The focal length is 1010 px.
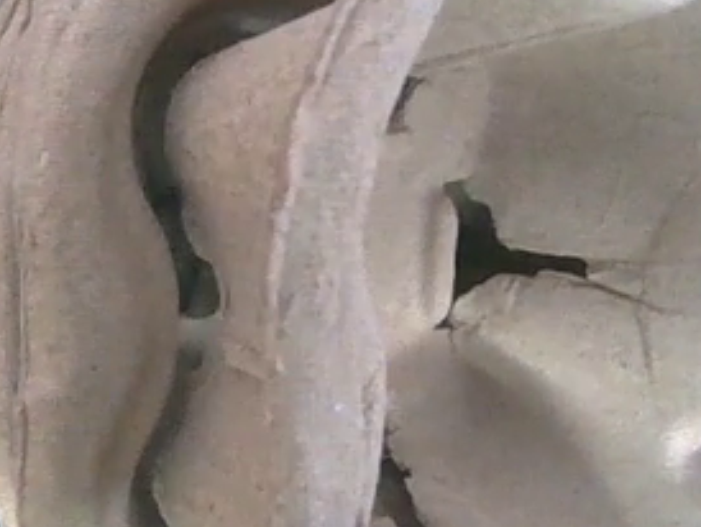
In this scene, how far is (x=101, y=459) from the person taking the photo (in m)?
0.108

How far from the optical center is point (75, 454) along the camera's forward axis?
10.7cm

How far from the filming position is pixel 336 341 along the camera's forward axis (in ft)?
0.276

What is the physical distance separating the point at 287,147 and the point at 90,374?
3.9 cm

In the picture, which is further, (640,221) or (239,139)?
(640,221)

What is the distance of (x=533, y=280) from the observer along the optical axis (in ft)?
0.522

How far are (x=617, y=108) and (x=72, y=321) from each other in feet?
0.267

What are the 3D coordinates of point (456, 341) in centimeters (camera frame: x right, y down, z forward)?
(1.7, 1.2, 16.2)

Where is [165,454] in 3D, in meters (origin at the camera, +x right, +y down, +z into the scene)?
(-0.021, 0.022, 0.112)

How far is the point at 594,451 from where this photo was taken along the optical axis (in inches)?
5.67

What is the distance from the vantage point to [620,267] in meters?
0.148

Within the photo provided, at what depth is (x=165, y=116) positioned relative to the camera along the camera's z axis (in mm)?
111

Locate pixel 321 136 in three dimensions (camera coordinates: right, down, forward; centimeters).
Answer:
(-0.3, -1.0, 8.2)

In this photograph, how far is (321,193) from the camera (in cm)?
8.2

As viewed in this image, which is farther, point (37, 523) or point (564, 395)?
point (564, 395)

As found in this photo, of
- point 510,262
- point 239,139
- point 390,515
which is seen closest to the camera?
point 239,139

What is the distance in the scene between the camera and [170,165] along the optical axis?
11.1 cm

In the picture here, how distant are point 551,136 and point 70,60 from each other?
0.253ft

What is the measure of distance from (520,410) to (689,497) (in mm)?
27

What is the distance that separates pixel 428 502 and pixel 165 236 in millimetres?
53

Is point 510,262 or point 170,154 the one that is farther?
point 510,262

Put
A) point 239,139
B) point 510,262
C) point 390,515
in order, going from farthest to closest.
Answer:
1. point 510,262
2. point 390,515
3. point 239,139

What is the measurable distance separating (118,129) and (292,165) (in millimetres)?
30
